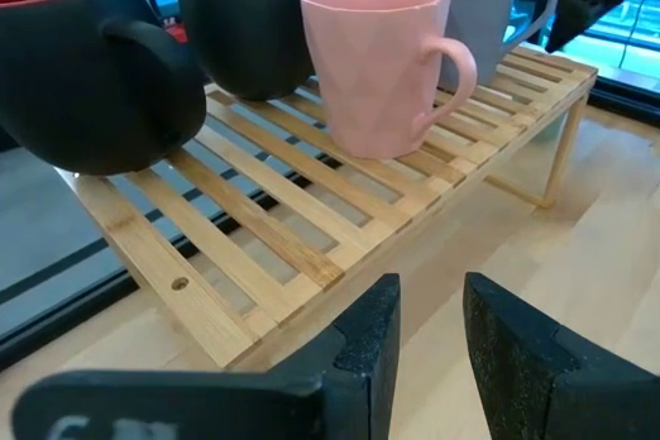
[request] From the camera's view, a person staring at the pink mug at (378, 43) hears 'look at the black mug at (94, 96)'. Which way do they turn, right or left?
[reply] left
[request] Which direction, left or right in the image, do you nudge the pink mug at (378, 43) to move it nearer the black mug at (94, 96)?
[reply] left
